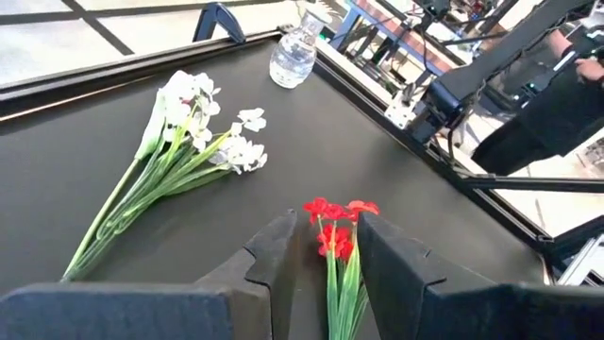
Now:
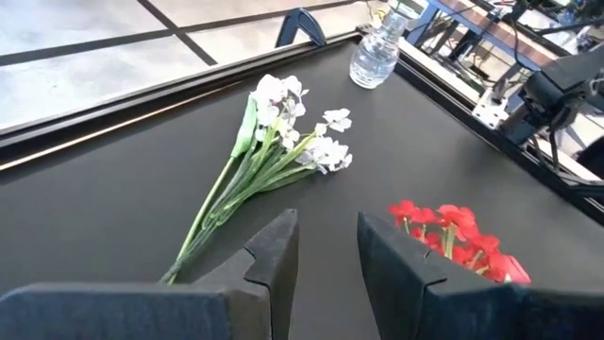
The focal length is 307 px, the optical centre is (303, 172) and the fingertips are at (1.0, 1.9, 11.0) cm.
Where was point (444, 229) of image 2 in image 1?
[353, 224]
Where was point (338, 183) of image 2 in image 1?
[253, 183]
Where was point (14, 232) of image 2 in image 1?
out of view
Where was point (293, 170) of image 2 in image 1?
[204, 171]
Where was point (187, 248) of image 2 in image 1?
[77, 261]
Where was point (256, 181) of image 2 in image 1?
[162, 184]
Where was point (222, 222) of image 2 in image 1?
[121, 230]
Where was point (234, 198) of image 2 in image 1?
[136, 203]
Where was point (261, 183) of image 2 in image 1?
[168, 186]
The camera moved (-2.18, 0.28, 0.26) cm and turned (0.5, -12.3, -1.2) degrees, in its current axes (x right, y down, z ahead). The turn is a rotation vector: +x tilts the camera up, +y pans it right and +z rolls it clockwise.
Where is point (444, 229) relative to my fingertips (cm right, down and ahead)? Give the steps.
Match in image 1: (353, 224)
Lens distortion: small, but there's too little parallax to triangulate reliably
Estimated depth ≈ 32.1 cm
Right of the camera ≈ 14.9 cm
Down from the camera ≈ 6.0 cm
From the fingertips = (right, down, depth) - fingertips = (14.9, 6.0, 32.1) - (1.0, 1.9, 11.0) = (13.9, 4.1, 21.1) cm
Would closing now pinch that exact spot? no
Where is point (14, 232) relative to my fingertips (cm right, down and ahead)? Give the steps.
Match in image 1: out of view, so can't triangulate
Estimated depth ≈ 22.7 cm
Right of the camera ≈ -21.7 cm
Down from the camera ≈ 4.5 cm
From the fingertips = (right, down, depth) - fingertips = (-21.7, 4.5, 22.7) - (1.0, 1.9, 11.0) = (-22.7, 2.6, 11.7) cm
Would closing now pinch that exact spot? no
